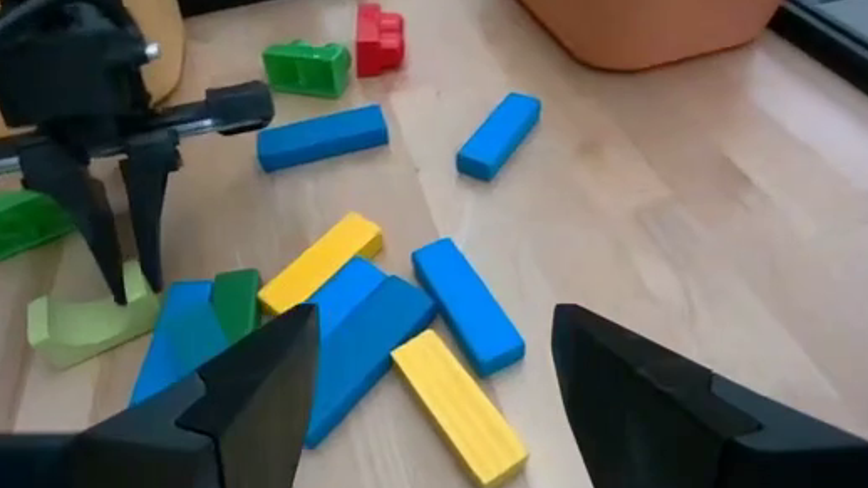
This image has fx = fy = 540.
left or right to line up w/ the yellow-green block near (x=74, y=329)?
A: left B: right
A: left

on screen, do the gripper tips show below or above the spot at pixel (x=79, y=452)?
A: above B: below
A: above

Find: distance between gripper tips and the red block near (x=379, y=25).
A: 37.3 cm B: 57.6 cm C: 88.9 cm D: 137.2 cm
A: 37.3 cm

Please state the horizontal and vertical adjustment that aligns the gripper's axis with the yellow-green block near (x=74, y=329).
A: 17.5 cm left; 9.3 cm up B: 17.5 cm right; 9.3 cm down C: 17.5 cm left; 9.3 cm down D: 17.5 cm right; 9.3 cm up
C: 17.5 cm left; 9.3 cm down

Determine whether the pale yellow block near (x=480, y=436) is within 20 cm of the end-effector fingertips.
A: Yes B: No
A: Yes

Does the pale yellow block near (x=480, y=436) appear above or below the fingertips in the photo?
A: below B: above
A: below

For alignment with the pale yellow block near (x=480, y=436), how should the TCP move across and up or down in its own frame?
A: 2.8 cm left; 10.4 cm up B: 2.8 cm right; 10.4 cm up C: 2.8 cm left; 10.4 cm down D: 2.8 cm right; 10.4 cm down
D: 2.8 cm right; 10.4 cm down

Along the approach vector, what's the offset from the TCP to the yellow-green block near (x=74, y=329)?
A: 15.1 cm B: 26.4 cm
A: 15.1 cm

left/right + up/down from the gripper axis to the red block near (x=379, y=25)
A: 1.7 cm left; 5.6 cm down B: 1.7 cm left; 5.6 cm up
B: 1.7 cm left; 5.6 cm up

